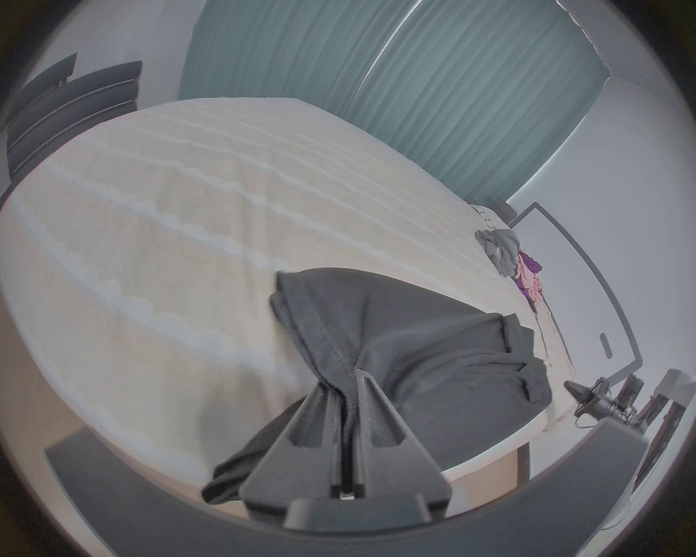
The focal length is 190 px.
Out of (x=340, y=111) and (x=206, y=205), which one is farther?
(x=340, y=111)

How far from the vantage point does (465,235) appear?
55.4 cm

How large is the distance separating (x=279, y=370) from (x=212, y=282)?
3.14 inches

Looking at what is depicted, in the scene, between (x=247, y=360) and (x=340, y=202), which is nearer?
(x=247, y=360)

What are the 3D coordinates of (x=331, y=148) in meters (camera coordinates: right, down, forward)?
(-0.041, -0.334, 0.421)

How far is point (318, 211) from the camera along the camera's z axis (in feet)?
0.75

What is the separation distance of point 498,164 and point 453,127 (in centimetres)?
55.5

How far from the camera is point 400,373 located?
0.444 ft

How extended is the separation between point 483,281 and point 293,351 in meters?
0.46

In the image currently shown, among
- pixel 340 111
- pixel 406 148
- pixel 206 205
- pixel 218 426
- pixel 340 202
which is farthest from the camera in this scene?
pixel 406 148

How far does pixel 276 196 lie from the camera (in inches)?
8.09

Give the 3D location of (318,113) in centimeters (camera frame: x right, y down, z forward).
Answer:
(-15.2, -85.6, 77.2)

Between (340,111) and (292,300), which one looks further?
(340,111)

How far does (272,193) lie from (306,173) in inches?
3.86

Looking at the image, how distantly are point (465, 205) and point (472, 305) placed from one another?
1.13m

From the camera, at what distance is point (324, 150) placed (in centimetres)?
38.5

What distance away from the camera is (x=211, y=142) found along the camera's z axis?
0.687 ft

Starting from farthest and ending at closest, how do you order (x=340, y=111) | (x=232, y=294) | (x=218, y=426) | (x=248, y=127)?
1. (x=340, y=111)
2. (x=248, y=127)
3. (x=232, y=294)
4. (x=218, y=426)

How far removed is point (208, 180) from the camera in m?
0.17

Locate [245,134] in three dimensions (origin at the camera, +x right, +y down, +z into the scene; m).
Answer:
(-0.189, -0.268, 0.270)

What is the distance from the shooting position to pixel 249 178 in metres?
0.20

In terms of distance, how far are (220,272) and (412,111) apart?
1706 mm

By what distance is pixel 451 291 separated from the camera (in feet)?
0.92
